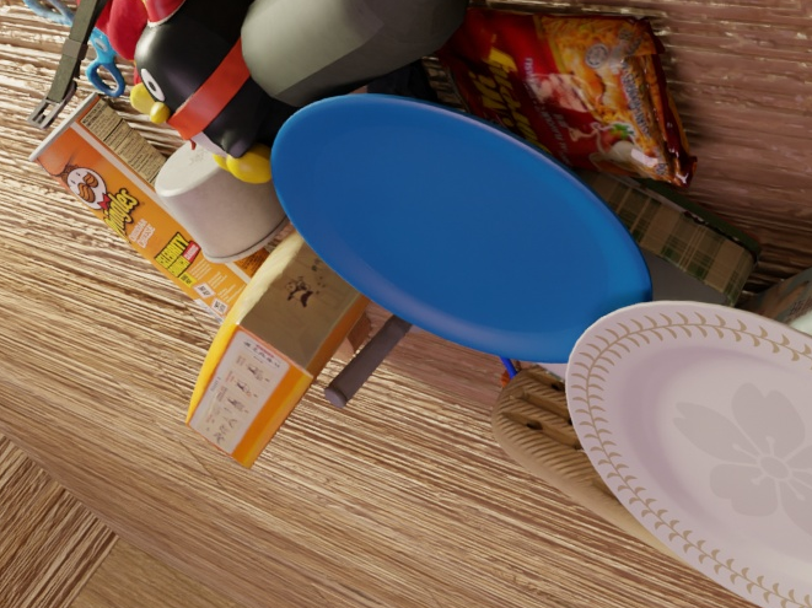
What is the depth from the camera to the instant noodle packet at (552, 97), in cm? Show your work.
Edge pixels: (438, 59), (674, 106)
Physical span parallel to the image plane ~ 12.1 cm
Apparent span = sqrt((674 - 438)**2 + (106 - 59)**2) = 241 px
Focal length ~ 1130 px
Depth = focal length * physical span / apparent span = 1130 * 12.1 / 241 = 56.7 cm
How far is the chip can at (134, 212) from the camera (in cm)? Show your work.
Edge pixels: (58, 125), (244, 289)
Physical span parallel to the image plane ~ 20.6 cm
Apparent span = sqrt((244 - 58)**2 + (289 - 125)**2) = 248 px
Depth = focal length * physical span / apparent span = 1130 * 20.6 / 248 = 93.9 cm
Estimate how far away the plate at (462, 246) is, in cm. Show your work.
Edge pixels: (286, 119), (625, 307)
Physical span parallel to the image plane ~ 21.4 cm
Apparent span = sqrt((625 - 286)**2 + (307 - 119)**2) = 388 px
Depth = focal length * physical span / apparent span = 1130 * 21.4 / 388 = 62.3 cm
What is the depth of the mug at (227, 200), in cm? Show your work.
Edge pixels: (179, 147), (265, 247)
Physical span parallel to the image plane ~ 9.6 cm
Apparent span = sqrt((265 - 179)**2 + (247 - 147)**2) = 132 px
Depth = focal length * physical span / apparent span = 1130 * 9.6 / 132 = 82.2 cm
